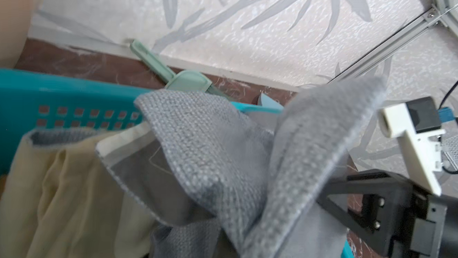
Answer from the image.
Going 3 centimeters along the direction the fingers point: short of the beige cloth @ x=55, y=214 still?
no
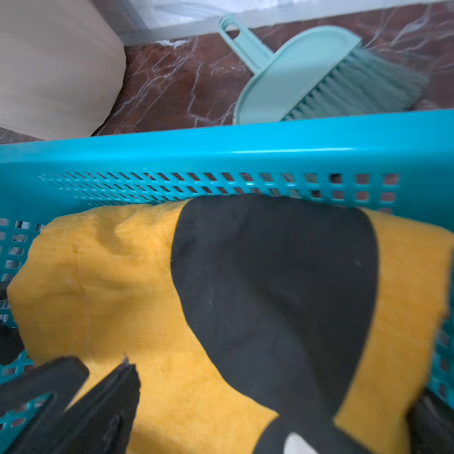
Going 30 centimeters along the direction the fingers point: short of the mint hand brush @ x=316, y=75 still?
no
